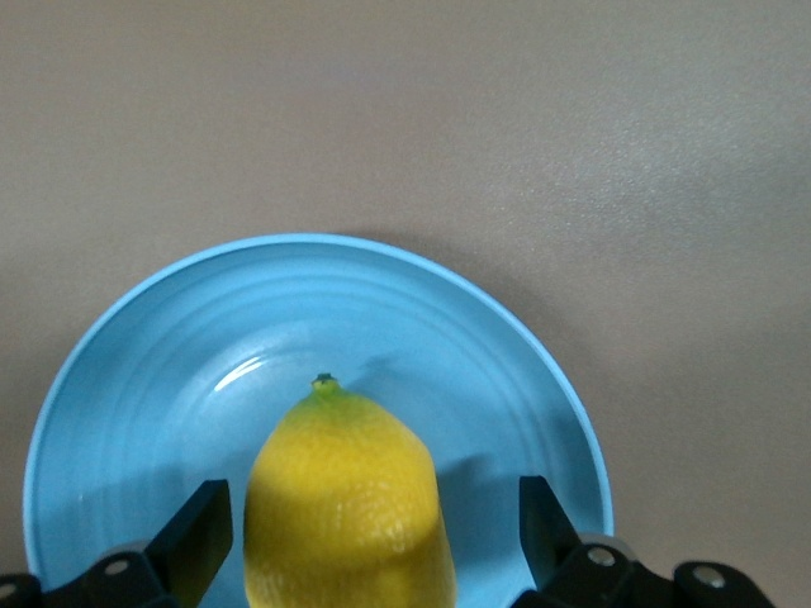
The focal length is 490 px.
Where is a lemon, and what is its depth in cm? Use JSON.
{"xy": [345, 526], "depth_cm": 12.3}
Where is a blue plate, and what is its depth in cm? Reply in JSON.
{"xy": [167, 399], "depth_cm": 17.8}
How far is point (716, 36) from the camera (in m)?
0.17
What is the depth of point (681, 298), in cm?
17.2
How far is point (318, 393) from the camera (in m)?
0.15
